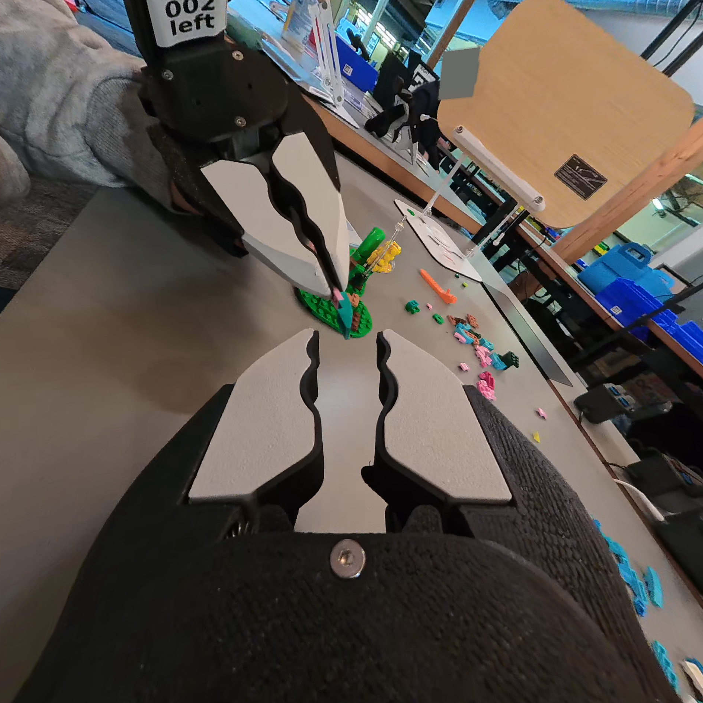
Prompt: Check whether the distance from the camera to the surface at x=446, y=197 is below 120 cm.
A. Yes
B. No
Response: A

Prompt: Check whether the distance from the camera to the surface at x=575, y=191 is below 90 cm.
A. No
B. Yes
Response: B

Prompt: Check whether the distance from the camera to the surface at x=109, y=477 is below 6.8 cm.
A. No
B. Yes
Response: A

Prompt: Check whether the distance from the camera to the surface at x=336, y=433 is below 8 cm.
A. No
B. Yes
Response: A

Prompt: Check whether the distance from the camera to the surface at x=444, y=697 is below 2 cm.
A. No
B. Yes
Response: A

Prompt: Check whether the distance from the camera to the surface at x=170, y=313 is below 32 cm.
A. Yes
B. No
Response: A

